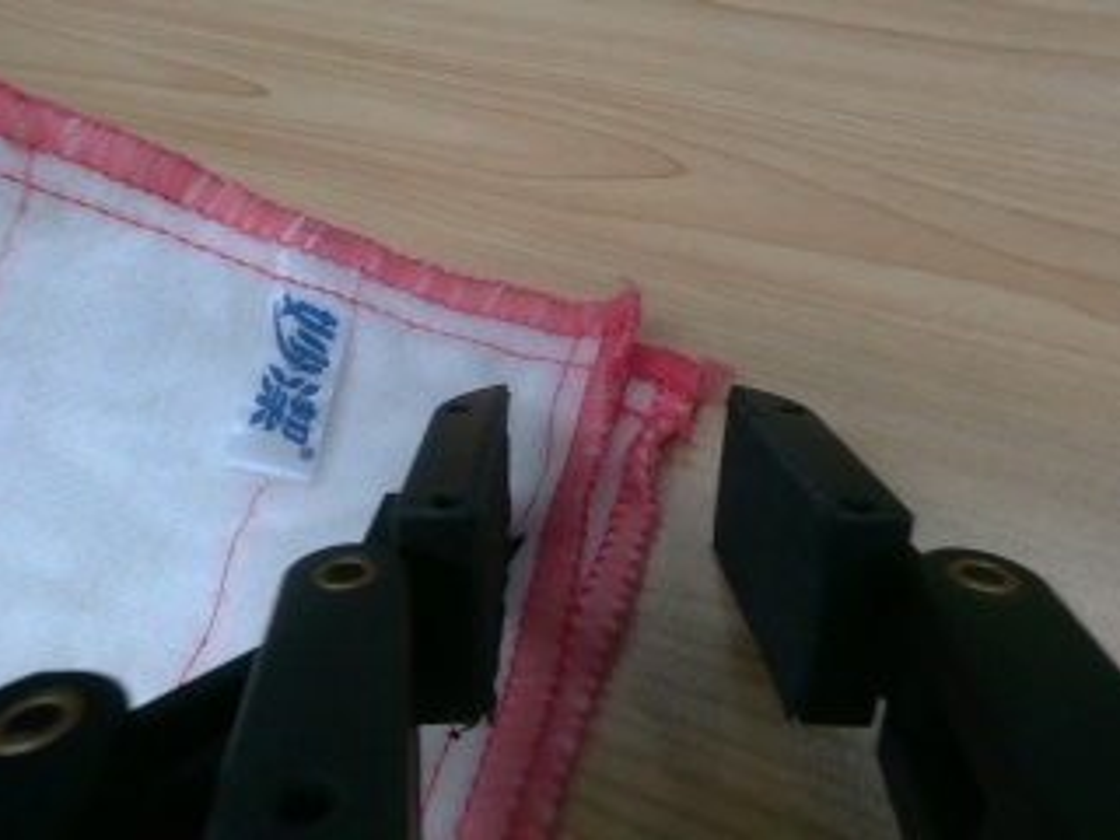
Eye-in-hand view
[request] Measure the small label seen at column 278, row 439 for me, longest side. Measure in mm. Format: JSON
[reply] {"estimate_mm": 25}
[request] How far are the cloth seen at column 159, row 348 and the small label seen at column 278, row 439 from each other in mm? Format: JSON
[reply] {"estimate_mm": 33}
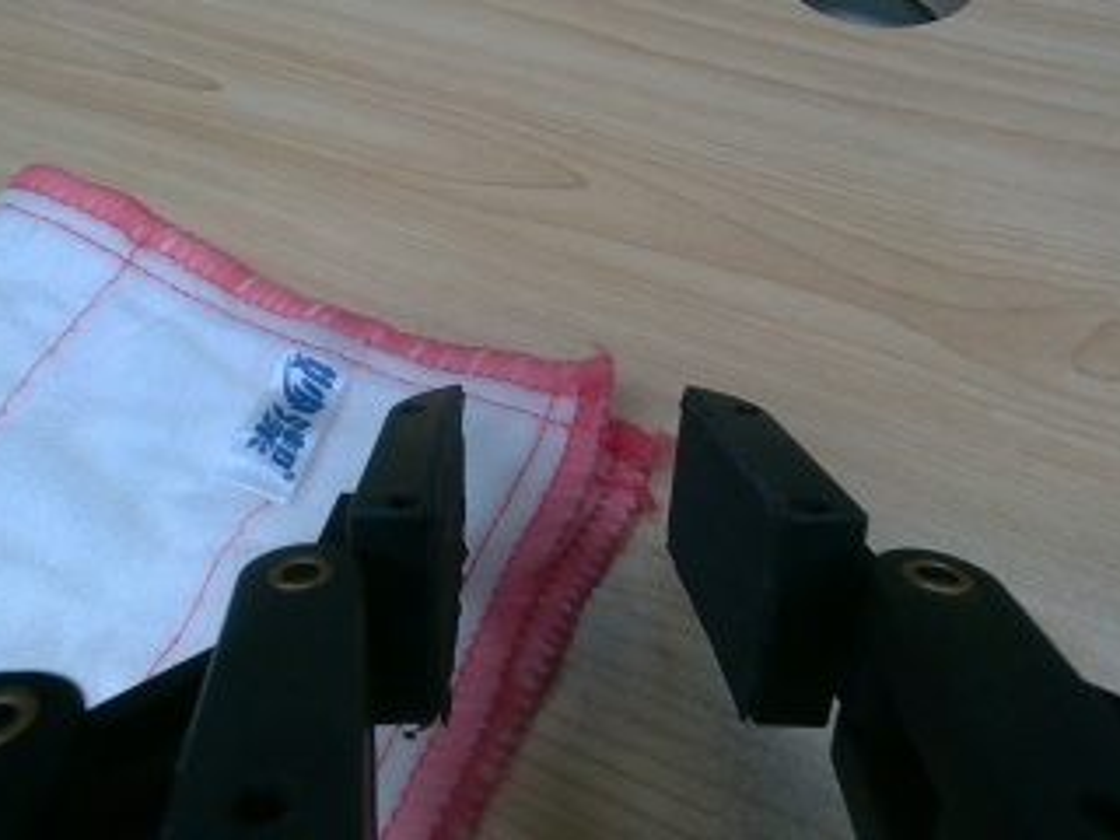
[request] How far are the cloth seen at column 5, row 519 and the small label seen at column 299, row 400 from each other in mm? Format: JSON
[reply] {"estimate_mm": 51}
